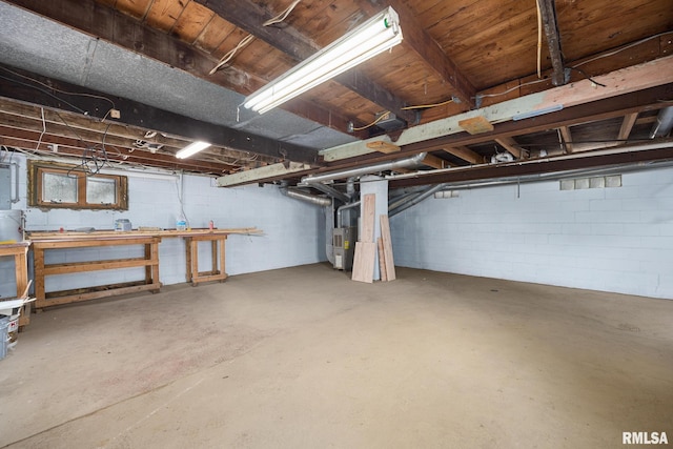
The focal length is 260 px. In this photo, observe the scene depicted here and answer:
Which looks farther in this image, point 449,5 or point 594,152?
point 594,152

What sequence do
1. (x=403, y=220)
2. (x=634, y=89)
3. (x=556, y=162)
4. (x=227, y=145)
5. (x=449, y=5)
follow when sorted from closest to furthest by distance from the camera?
1. (x=449, y=5)
2. (x=634, y=89)
3. (x=227, y=145)
4. (x=556, y=162)
5. (x=403, y=220)

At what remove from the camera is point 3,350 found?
7.08ft

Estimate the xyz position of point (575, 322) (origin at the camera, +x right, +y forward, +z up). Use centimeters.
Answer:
(262, 290, -107)

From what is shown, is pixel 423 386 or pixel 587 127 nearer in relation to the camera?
pixel 423 386

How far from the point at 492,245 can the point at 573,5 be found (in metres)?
4.58

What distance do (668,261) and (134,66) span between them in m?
6.45

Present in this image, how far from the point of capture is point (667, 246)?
3695 mm

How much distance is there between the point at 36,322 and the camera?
296 centimetres

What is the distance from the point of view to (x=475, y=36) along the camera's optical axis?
1562 mm

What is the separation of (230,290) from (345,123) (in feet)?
10.7

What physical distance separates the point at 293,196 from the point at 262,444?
556 cm

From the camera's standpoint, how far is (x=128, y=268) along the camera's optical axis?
4.46 m

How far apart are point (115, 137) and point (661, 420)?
5215mm

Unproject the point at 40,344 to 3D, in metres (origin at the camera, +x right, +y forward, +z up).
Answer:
(-2.71, 2.42, -1.10)

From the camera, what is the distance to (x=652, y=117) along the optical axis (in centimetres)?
256

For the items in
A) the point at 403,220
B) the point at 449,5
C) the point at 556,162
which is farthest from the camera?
the point at 403,220

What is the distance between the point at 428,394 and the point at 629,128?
3.15m

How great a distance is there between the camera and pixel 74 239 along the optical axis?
3.41m

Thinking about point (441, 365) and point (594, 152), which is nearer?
point (441, 365)

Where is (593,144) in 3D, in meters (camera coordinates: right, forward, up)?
(3.15, 3.24, 0.98)

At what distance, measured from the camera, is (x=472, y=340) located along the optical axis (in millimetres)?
2455

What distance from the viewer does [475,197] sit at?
5.44 metres
